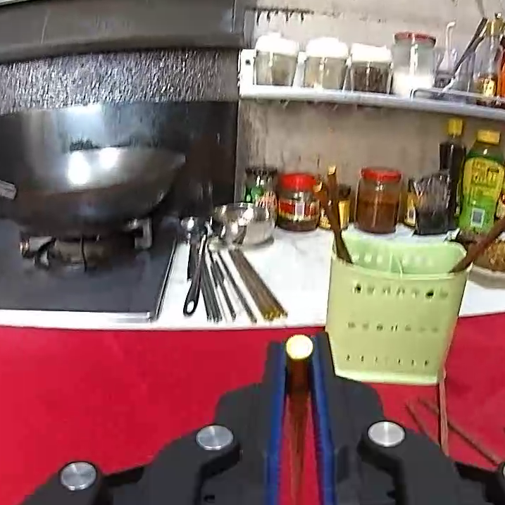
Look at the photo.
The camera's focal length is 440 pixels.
**The green perforated utensil holder at x=397, y=300 is the destination. Which way should the wok be pushed: left or right?**
Right.

**From this view, does the green perforated utensil holder at x=397, y=300 appear narrower than 10 cm? (Y/N)**
N.

**Relative to the photo, should the wok be pushed down or up so it arrives at the green perforated utensil holder at x=397, y=300?**
Down.

